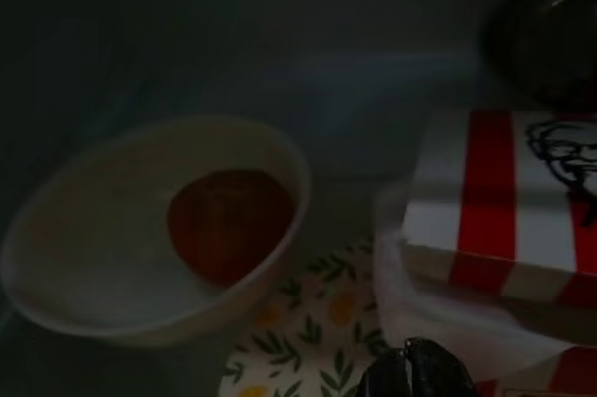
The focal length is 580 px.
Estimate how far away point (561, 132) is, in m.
0.167
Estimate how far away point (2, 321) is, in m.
0.266
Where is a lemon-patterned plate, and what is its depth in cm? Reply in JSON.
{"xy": [292, 373], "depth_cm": 21.4}
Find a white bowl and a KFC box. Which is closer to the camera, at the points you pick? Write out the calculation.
White bowl: pixel (90, 266), depth ≈ 24.9 cm
KFC box: pixel (578, 211), depth ≈ 13.9 cm
Depths: 13.9 < 24.9
Closer: KFC box
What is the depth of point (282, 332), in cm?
22.6
